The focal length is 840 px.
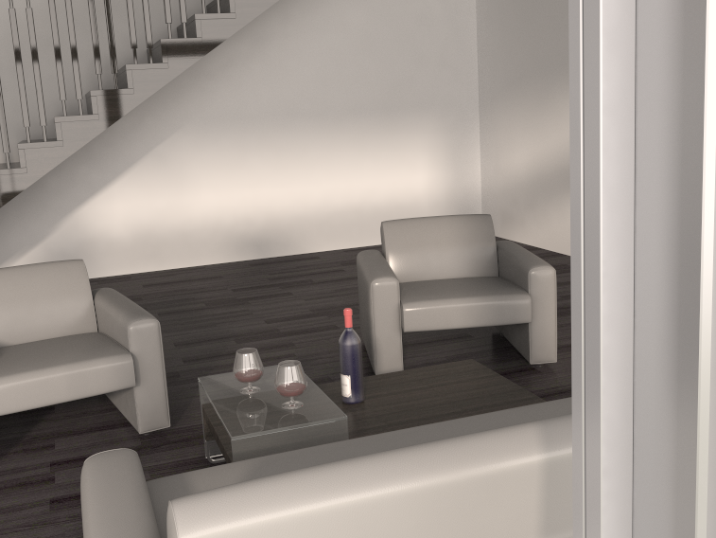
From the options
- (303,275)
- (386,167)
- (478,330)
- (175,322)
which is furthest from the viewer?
(386,167)

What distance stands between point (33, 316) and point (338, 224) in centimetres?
442

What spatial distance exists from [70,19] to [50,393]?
368 cm

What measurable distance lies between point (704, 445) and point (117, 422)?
10.6 ft

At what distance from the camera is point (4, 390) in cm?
326

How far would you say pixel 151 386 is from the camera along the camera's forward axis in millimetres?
3621

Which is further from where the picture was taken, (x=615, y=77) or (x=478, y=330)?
(x=478, y=330)

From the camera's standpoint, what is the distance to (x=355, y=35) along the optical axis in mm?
7827

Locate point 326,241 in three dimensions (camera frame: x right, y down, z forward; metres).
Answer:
(-0.30, -0.27, 8.07)

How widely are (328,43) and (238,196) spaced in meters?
1.65

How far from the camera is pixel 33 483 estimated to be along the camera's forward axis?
10.7 ft

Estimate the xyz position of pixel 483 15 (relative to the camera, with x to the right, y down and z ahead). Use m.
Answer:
(1.21, -2.44, 8.07)

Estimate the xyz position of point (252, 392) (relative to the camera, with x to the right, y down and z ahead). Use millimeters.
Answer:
(-395, 460, 3122)

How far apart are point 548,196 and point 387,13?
7.58ft

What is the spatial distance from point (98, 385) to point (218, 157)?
4406 mm

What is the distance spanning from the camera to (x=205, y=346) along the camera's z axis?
5.05 m

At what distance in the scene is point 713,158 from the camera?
1030mm

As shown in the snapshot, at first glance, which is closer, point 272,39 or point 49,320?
point 49,320

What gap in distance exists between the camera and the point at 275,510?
150 cm

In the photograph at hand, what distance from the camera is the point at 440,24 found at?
809 centimetres

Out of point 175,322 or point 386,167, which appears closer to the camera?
point 175,322

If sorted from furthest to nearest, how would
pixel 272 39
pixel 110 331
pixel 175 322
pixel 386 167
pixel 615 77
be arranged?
1. pixel 386 167
2. pixel 272 39
3. pixel 175 322
4. pixel 110 331
5. pixel 615 77

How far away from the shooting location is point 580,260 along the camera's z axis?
1201 mm
